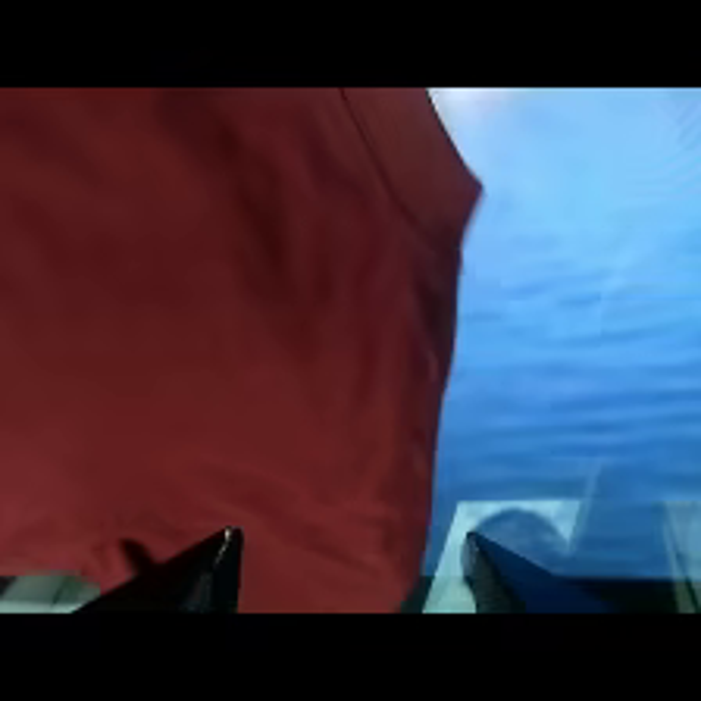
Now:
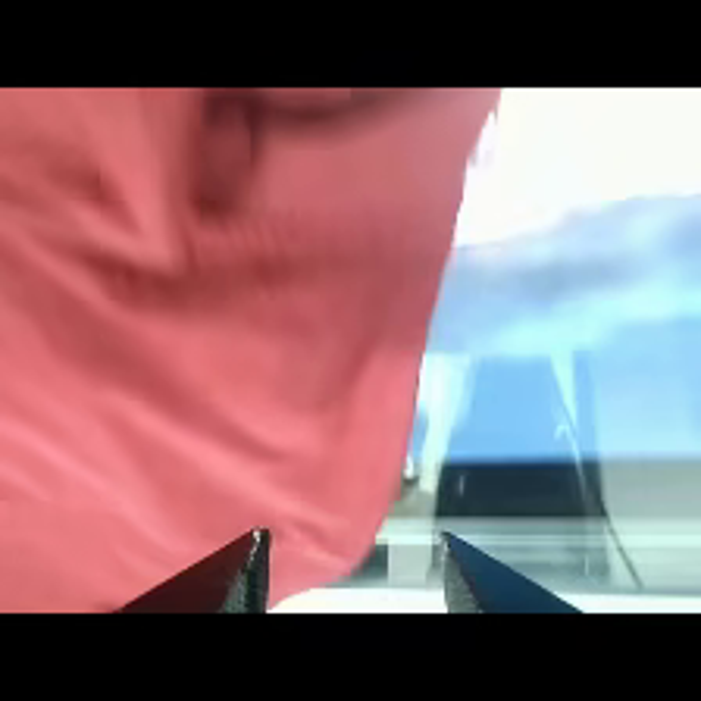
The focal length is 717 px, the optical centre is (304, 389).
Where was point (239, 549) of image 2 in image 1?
on the gripper
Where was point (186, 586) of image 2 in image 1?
on the gripper
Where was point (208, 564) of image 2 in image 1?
on the gripper
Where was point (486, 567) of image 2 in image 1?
on the gripper
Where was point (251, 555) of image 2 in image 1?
on the gripper
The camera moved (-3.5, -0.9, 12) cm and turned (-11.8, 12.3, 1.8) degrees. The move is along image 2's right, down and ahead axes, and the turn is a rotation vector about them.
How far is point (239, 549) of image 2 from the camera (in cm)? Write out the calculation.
Same point in image 1: it moves with the camera, so can't triangulate
Depth: about 17.5 cm
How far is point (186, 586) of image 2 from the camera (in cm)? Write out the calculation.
Same point in image 1: it moves with the camera, so can't triangulate
Depth: about 14.8 cm
